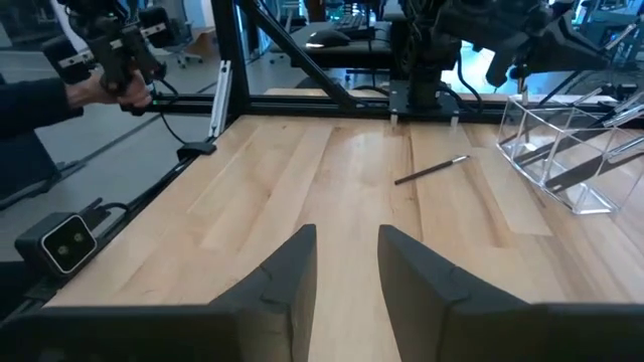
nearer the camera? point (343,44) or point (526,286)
point (526,286)
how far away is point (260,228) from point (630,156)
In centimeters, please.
39.3 cm
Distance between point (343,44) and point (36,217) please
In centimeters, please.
193.2 cm
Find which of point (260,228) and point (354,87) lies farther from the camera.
point (354,87)
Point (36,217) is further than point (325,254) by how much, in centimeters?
145.4 cm
